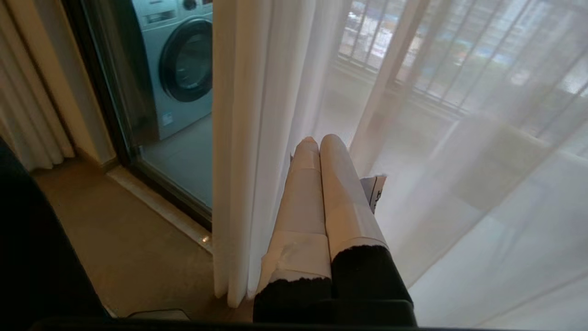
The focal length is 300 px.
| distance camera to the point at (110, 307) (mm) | 1196 |
